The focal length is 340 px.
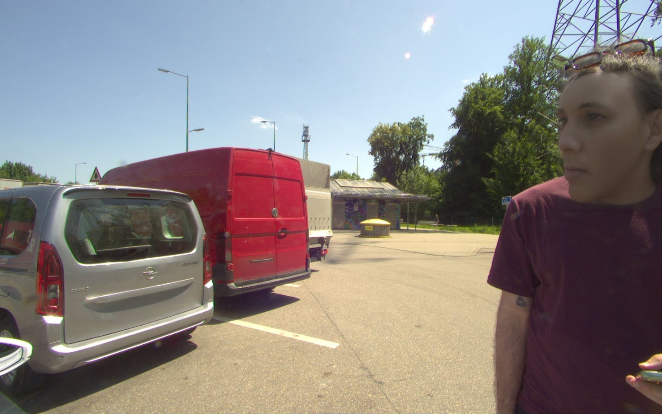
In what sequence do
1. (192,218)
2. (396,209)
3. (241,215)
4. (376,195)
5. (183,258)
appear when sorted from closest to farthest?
1. (183,258)
2. (192,218)
3. (241,215)
4. (376,195)
5. (396,209)

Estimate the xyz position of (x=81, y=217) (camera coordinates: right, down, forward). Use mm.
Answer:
(-2198, 39, 2971)

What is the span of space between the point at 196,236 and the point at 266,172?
1880 mm

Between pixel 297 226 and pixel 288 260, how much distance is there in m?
0.61

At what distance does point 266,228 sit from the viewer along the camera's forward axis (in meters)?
5.35

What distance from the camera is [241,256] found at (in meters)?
4.98

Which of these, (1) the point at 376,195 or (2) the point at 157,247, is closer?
(2) the point at 157,247

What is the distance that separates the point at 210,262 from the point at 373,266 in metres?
7.06

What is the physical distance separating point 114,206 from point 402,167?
6231 centimetres

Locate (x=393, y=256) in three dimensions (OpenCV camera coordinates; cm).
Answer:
(236, 158, 1295)

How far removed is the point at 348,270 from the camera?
937cm

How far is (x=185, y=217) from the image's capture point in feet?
12.8

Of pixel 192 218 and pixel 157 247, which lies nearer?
pixel 157 247

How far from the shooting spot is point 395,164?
216 feet

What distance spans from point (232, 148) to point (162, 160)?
6.16ft

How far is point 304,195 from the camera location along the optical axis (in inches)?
244

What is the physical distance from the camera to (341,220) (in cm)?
2920

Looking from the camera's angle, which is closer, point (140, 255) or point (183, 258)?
point (140, 255)

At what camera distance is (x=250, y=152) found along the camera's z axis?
17.2 feet

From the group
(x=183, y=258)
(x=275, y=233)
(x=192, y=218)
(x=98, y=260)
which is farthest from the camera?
(x=275, y=233)

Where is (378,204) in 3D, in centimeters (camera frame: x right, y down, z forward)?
(422, -80, 3014)

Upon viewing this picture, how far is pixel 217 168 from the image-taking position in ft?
16.7

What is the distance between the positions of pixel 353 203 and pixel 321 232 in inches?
811
